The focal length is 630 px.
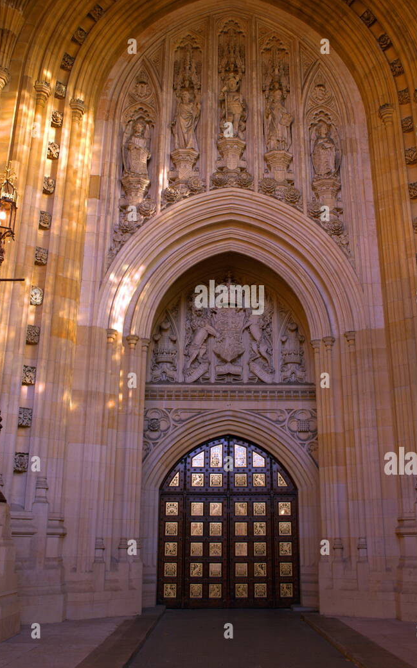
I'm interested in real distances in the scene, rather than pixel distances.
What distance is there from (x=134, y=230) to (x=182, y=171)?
2.00m

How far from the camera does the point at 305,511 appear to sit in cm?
1398

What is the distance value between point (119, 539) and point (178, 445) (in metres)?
2.59

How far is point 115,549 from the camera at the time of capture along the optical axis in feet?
41.2

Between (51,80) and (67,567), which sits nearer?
(67,567)

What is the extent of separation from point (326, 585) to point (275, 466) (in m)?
3.01

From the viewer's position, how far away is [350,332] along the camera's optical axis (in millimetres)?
13468

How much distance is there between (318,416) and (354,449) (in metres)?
1.13

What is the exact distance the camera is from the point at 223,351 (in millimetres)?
15017

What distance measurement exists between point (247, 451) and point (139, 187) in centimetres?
667

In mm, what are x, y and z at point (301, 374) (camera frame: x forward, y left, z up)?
(15039, -2216, -959)

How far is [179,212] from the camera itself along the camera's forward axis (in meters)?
14.6

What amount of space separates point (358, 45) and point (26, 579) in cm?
1368

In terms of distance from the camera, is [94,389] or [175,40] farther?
[175,40]

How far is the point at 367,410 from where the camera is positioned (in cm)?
1283

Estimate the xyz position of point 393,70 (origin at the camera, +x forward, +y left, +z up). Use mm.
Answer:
(14474, -4302, 6116)

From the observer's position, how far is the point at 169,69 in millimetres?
16176

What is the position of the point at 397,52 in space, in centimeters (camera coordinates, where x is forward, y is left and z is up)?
(1442, -438, 651)

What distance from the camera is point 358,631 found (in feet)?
32.3

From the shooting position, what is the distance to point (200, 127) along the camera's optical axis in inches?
620

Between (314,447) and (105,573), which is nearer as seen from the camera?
(105,573)
